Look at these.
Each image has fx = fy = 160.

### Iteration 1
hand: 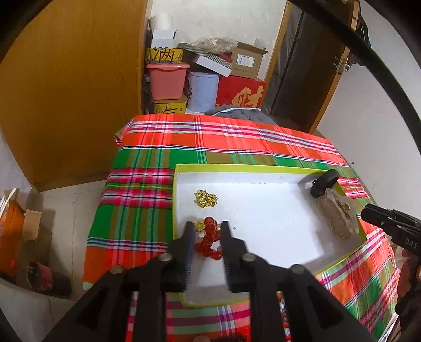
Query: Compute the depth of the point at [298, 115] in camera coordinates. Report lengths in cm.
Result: 175.5 cm
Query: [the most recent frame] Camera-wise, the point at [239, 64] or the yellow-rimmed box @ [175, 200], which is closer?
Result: the yellow-rimmed box @ [175, 200]

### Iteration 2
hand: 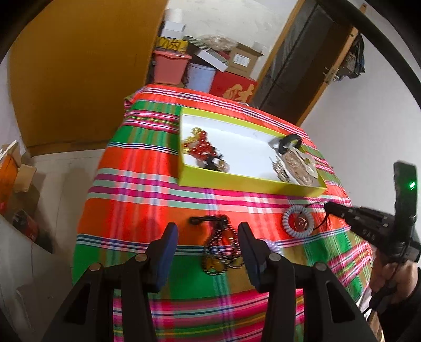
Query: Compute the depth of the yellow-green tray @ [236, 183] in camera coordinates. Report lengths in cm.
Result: 20.1 cm
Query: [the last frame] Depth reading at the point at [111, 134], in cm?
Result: 72.9 cm
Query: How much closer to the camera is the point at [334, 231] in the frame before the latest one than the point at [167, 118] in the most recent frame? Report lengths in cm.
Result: 8.8 cm
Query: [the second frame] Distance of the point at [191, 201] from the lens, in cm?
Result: 18.2 cm
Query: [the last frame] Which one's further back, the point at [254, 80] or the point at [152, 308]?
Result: the point at [254, 80]
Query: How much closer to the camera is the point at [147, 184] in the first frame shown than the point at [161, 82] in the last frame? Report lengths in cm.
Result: 59.5 cm
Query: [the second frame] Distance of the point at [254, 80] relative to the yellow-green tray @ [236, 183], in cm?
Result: 128.3 cm
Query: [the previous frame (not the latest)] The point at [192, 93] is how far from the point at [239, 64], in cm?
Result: 37.8 cm
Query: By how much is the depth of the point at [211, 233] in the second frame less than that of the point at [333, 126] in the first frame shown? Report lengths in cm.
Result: 122.8 cm
